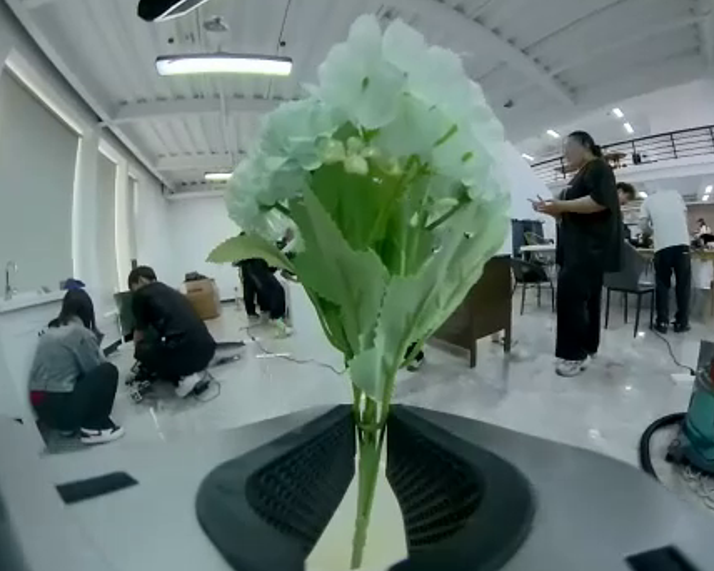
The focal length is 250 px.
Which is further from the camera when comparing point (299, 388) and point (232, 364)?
point (232, 364)

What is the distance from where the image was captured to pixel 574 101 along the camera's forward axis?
2.25 meters

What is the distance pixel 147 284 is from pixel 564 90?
191.08 inches

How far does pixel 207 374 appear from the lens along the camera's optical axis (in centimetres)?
170.1

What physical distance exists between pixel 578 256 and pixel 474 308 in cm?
70.7

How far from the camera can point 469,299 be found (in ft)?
5.05

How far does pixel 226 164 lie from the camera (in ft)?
13.50

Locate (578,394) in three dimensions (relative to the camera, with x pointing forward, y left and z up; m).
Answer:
(1.054, -1.217, -0.614)

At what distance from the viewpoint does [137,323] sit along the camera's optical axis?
4.602 feet

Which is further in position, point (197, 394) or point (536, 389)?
point (197, 394)

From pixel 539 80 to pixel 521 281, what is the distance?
245.6cm

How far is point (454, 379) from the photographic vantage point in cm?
149.7

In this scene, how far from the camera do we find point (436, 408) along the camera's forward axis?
4.031ft

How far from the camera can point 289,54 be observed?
1.98m

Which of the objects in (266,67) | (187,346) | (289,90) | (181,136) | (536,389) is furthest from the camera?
(181,136)

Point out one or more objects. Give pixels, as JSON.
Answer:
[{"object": "pale green-white bloom", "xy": [371, 167]}]

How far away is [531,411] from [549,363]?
2.089 feet

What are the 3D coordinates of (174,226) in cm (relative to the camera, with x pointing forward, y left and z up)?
(443.0, 369.1, 118.0)
